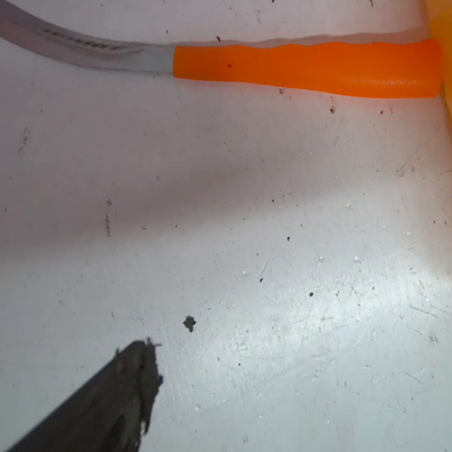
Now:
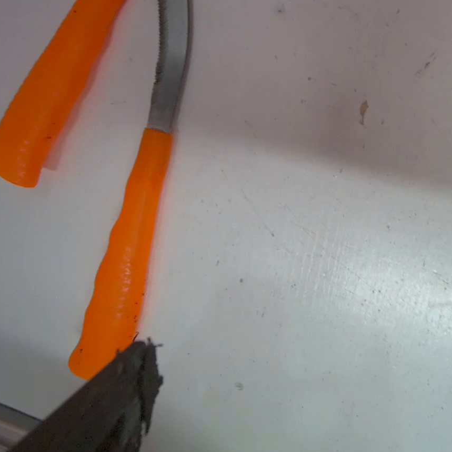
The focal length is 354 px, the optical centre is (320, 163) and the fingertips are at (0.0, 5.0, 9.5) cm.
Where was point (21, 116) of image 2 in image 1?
out of view
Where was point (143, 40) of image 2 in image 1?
out of view
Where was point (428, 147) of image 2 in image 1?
[62, 210]
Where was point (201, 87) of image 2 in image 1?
out of view
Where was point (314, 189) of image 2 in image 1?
out of view
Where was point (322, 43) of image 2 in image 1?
out of view
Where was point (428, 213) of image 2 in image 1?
[93, 268]
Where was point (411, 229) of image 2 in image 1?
[84, 290]
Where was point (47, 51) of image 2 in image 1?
out of view
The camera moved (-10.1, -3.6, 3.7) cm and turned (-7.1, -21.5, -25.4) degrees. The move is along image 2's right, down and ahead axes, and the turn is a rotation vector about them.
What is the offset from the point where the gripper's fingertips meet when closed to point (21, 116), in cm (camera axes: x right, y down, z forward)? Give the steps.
In image 1: out of view, so can't triangulate
Depth ≈ 18.9 cm
Right of the camera = (x − centre x) × depth / focal length = (21 − 320) × 18.9 / 354 = -16.0 cm
Down from the camera = (y − centre y) × depth / focal length = (116 − 163) × 18.9 / 354 = -2.5 cm
From the fingertips = (right, down, depth) − fingertips = (-16.0, -2.5, 18.9) − (0.0, 5.0, 9.5) = (-16.0, -7.5, 9.4) cm
Between the fingers? no
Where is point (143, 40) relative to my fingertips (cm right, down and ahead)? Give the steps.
In image 1: out of view, so can't triangulate
Depth ≈ 19.2 cm
Right of the camera ≈ -9.6 cm
Down from the camera ≈ -6.2 cm
From the fingertips = (right, down, depth) − fingertips = (-9.6, -6.2, 19.2) − (0.0, 5.0, 9.5) = (-9.6, -11.2, 9.7) cm
Between the fingers? no
